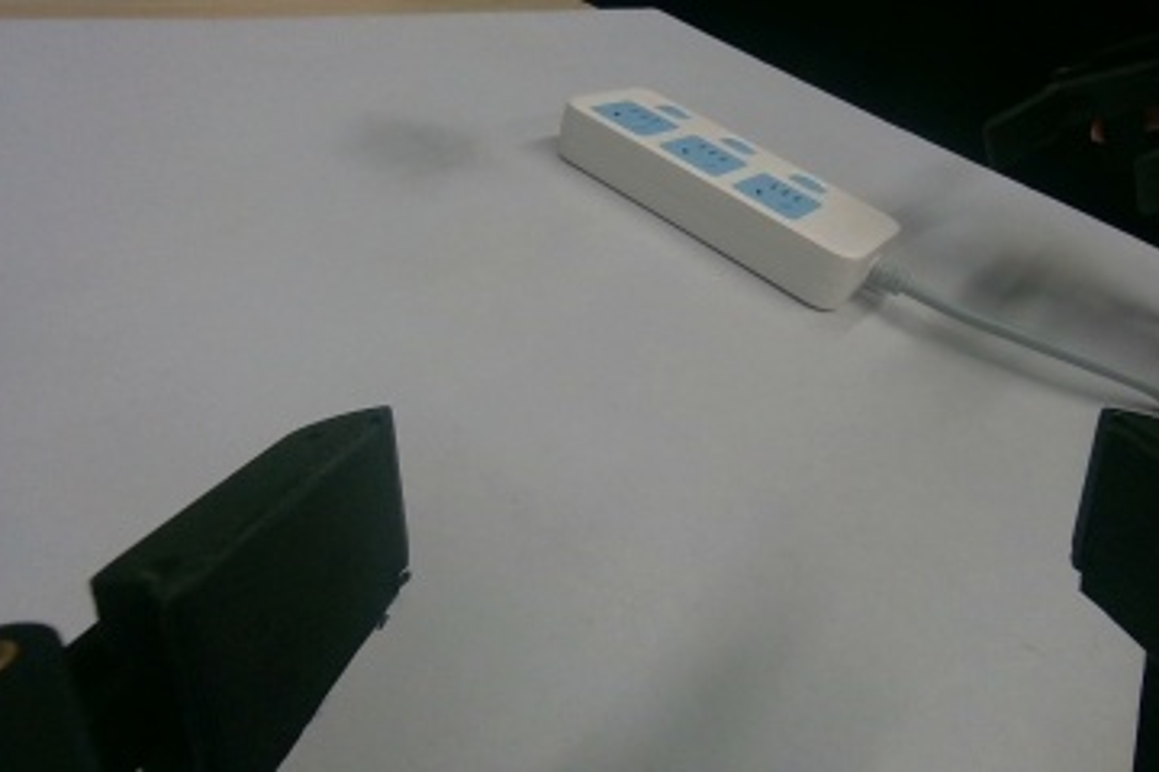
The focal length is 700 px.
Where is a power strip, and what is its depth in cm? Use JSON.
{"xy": [803, 233], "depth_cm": 29.6}
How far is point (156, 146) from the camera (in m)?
0.27
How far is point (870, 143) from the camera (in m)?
0.51
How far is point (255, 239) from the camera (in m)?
0.24
